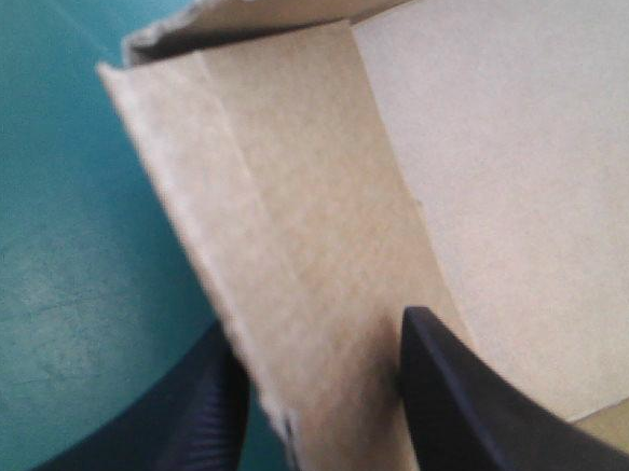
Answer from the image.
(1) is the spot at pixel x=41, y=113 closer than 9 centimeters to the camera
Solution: no
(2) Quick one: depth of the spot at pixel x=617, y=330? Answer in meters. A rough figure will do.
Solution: 0.21 meters
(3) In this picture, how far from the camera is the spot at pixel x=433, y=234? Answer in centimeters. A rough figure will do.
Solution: 19 centimeters
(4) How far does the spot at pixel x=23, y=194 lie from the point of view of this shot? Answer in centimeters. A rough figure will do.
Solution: 18 centimeters
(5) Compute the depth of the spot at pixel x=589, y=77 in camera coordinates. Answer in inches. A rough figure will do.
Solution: 7 inches
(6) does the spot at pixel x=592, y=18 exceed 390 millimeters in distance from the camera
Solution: no
